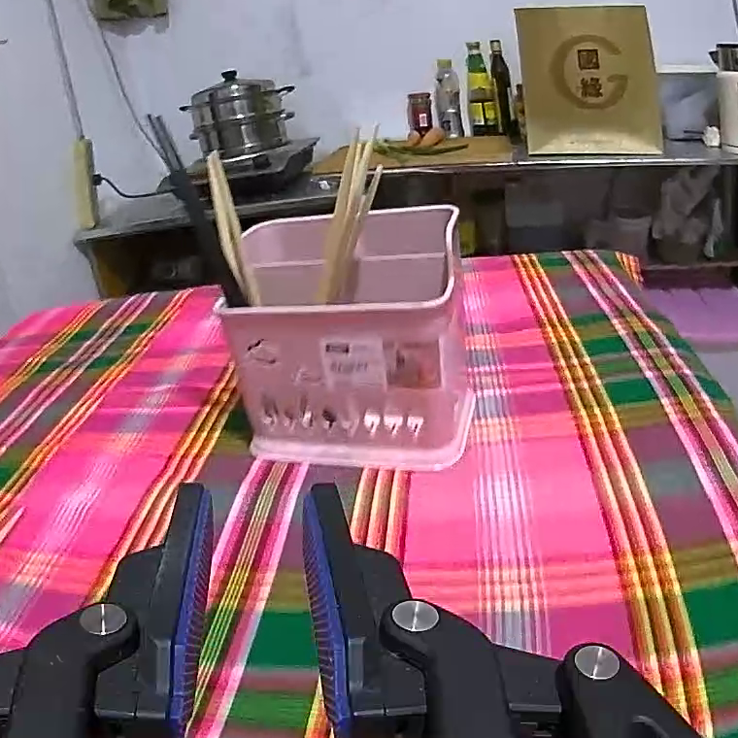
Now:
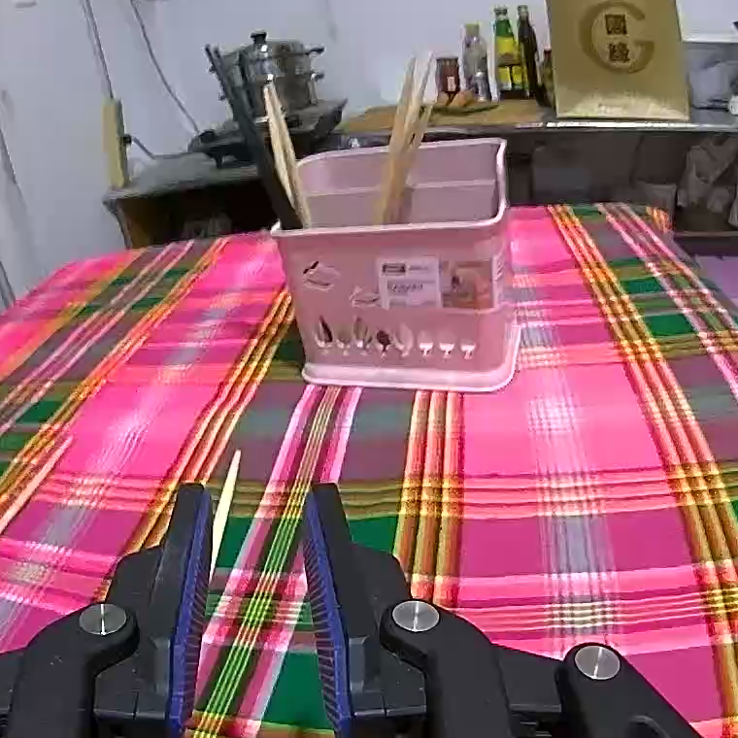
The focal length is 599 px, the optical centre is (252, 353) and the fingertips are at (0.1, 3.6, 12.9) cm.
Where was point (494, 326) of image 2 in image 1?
[442, 404]
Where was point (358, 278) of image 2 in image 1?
[302, 357]
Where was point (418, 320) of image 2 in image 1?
[364, 398]
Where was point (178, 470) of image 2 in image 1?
[123, 548]
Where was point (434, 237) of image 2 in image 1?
[378, 317]
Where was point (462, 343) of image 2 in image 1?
[410, 420]
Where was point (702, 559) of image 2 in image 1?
[646, 655]
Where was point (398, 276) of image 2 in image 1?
[342, 356]
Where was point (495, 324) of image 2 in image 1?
[443, 402]
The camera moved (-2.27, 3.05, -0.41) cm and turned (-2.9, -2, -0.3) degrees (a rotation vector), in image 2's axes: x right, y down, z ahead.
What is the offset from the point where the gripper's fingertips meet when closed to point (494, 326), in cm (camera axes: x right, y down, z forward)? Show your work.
Match in image 1: (442, 404)
Lens distortion: too large to triangulate
Depth by eye ≈ 34.1 cm
Right of the camera ≈ 14.6 cm
Down from the camera ≈ -1.6 cm
Offset = (right, down, depth) - fingertips = (14.6, -1.6, 34.1) - (0.1, 3.6, 12.9) = (14.5, -5.2, 21.2) cm
Between the fingers? no
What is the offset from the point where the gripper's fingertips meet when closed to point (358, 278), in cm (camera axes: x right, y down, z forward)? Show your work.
Match in image 1: (302, 357)
Lens distortion: small
Without the rotation = (302, 357) rotated by (2.9, 2, 0.3) degrees = (323, 327)
Disparity in y = 327 - 278 = 49 px
Pixels from centre = 327 - 353 = -26 px
Depth = (focal length × move down - pixels from centre × move ahead) / disparity = (599 × 3.05 - (-26) × (-0.41)) / 49 = (1826.95 - 10.66) / 49 = 1816.29 / 49 = 37.1 cm
Right of the camera = (x - centre x) × depth / focal length = (358 - 252) × 37.1 / 599 = 6.6 cm
Down from the camera = (y - centre y) × depth / focal length = (278 - 353) × 37.1 / 599 = -4.6 cm
Offset = (right, down, depth) - fingertips = (6.6, -4.6, 37.1) - (0.1, 3.6, 12.9) = (6.5, -8.2, 24.2) cm
Between the fingers? no
